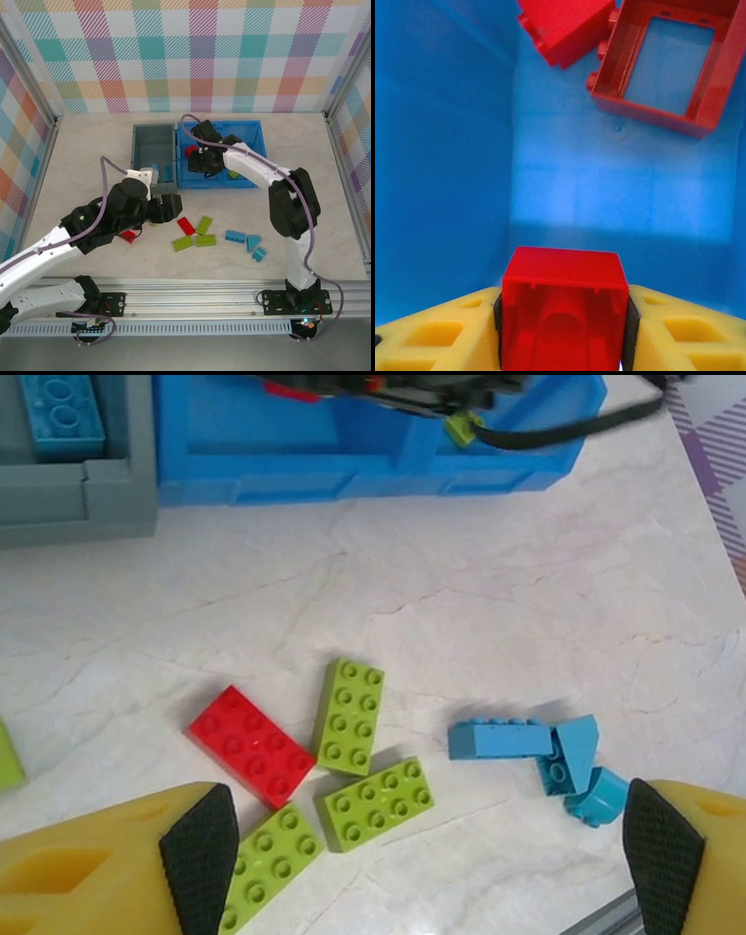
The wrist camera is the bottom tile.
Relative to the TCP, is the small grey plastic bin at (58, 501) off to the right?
No
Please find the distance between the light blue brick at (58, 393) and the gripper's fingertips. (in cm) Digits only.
32.4
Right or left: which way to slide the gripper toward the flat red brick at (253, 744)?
left
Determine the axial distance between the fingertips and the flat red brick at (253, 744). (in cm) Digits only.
16.6
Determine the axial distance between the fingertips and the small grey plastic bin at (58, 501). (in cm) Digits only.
18.0
